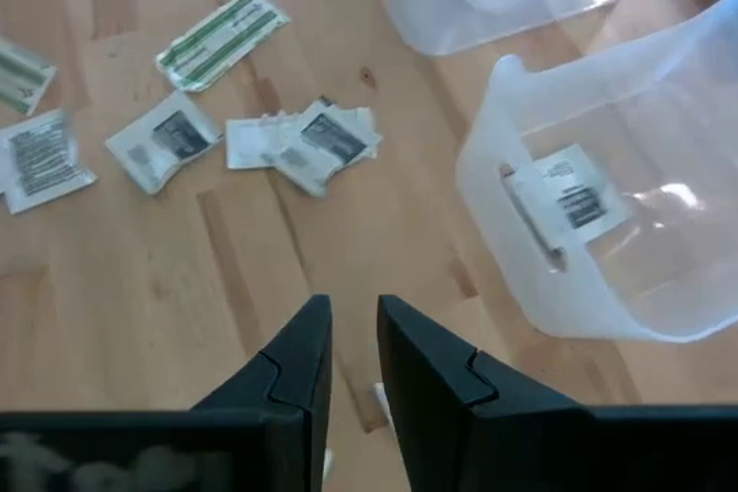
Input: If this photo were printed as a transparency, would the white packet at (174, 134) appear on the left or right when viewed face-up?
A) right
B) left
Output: B
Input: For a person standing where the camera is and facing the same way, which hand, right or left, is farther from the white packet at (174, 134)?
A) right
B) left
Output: A
